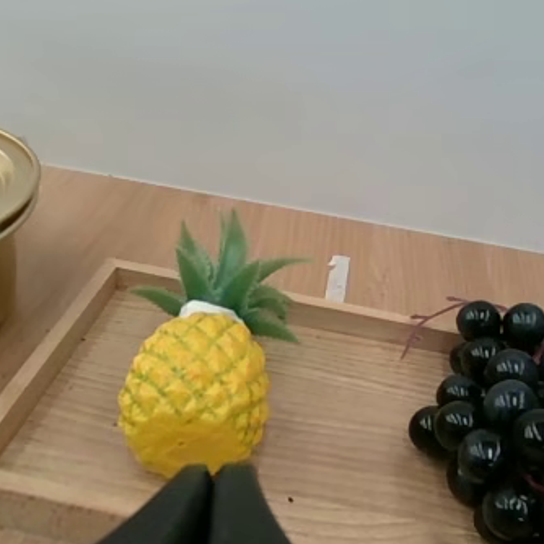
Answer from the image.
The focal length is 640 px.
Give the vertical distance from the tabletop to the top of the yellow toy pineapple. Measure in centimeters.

Around 6.7 centimeters.

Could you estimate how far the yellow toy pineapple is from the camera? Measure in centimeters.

Around 22.6 centimeters.

